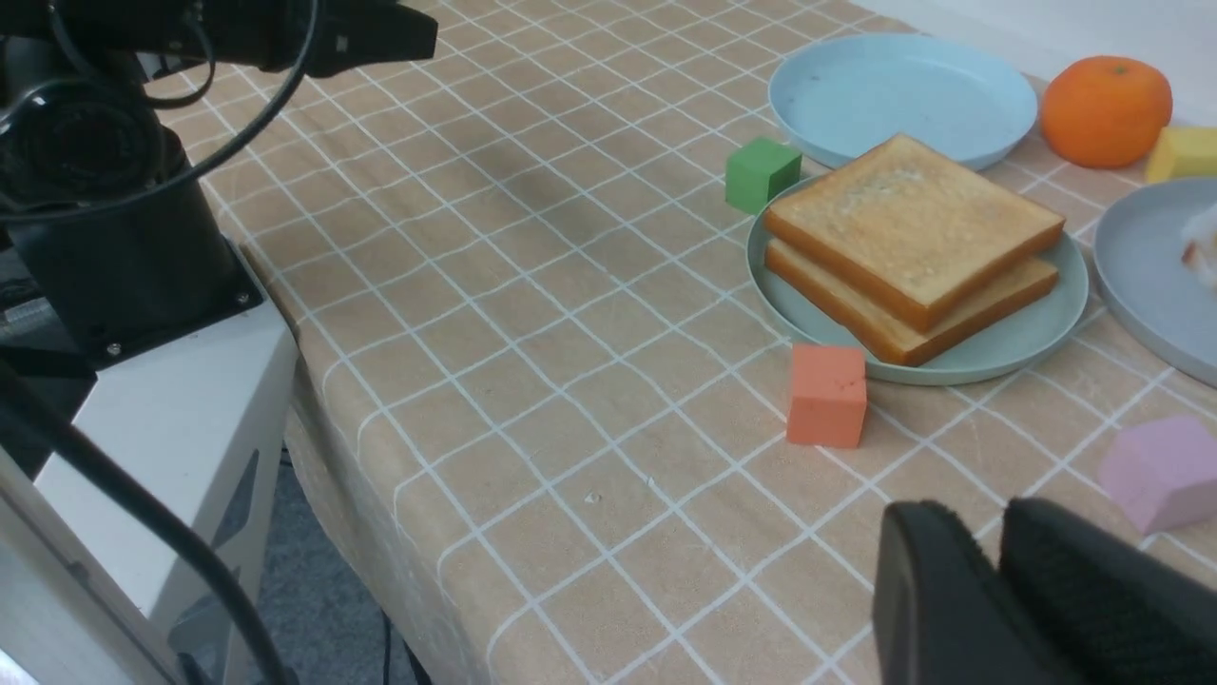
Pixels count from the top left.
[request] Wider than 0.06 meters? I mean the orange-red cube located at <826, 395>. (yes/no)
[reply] No
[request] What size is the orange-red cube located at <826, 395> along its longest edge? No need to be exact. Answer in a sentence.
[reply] My estimate is 0.05 meters.
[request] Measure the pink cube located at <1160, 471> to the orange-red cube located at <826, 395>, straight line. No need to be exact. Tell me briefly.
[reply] 0.14 meters or so.
